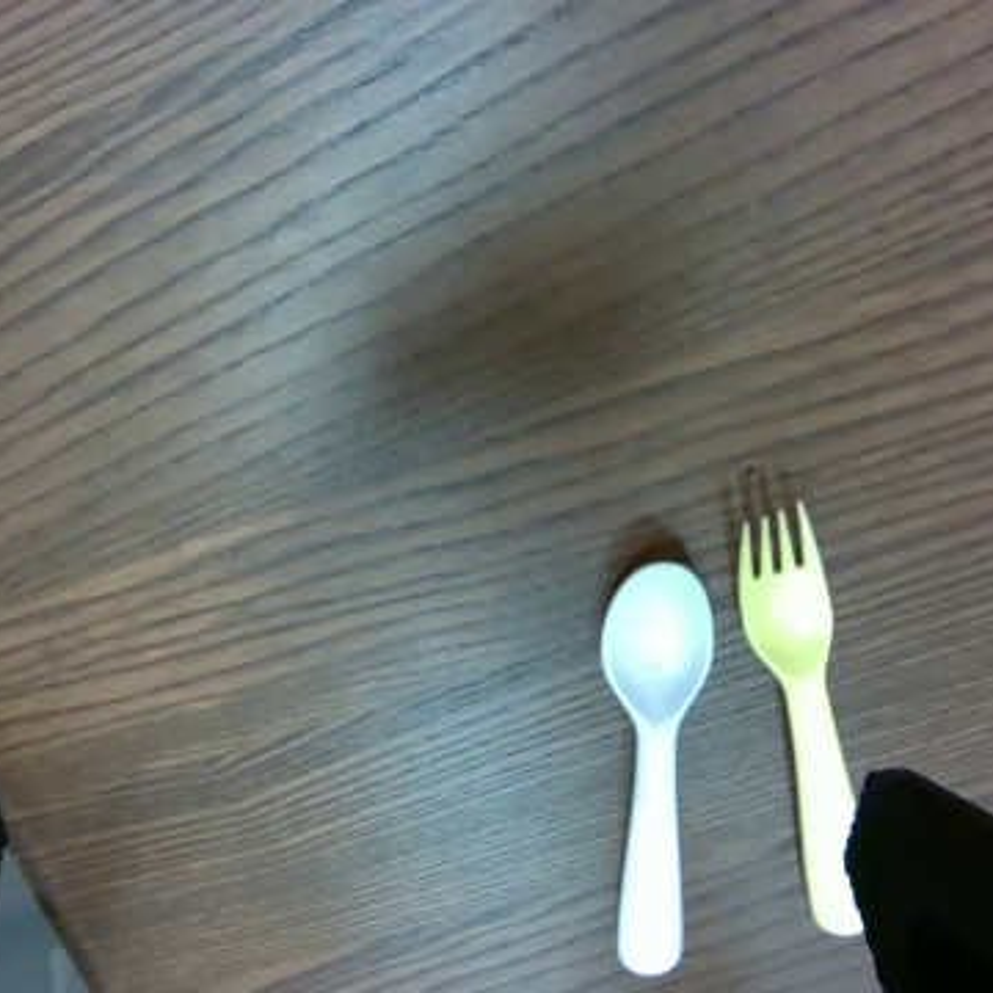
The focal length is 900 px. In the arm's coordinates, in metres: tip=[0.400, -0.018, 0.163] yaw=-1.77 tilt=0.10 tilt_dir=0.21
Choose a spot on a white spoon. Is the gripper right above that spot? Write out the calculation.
White spoon: pixel (660, 610)
Spot straight below the gripper: (438, 416)
Error right in the picture ≈ 0.065 m
Error up in the picture ≈ -0.054 m
Picture right, in the arm's axes = (cos(yaw), sin(yaw)) = (cos(-1.77), sin(-1.77)) = (-0.198, -0.980)
Picture up, in the arm's axes = (-sin(yaw), cos(yaw)) = (0.980, -0.198)
Move = error right × picture right + error up × picture up = 0.065 × (-0.198, -0.980) + (-0.054) × (0.980, -0.198) = (-0.066, -0.053) m
Goal = tip + move = (0.400, -0.018) + (-0.066, -0.053) = (0.334, -0.071) m
Distance to move = √((-0.066)² + (-0.053)²) = 0.085 m
Lined up (within 0.02 m)? 0.085 ≥ 0.02, so no
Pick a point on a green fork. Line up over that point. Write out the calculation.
Green fork: pixel (784, 591)
Spot straight below the gripper: (438, 416)
Error right in the picture ≈ 0.100 m
Error up in the picture ≈ -0.048 m
Picture right, in the arm's axes = (cos(yaw), sin(yaw)) = (cos(-1.77), sin(-1.77)) = (-0.198, -0.980)
Picture up, in the arm's axes = (-sin(yaw), cos(yaw)) = (0.980, -0.198)
Move = error right × picture right + error up × picture up = 0.100 × (-0.198, -0.980) + (-0.048) × (0.980, -0.198) = (-0.067, -0.088) m
Goal = tip + move = (0.400, -0.018) + (-0.067, -0.088) = (0.333, -0.106) m
Distance to move = √((-0.067)² + (-0.088)²) = 0.111 m
Lined up to begin with (within 0.02 m)? 0.111 ≥ 0.02, so no
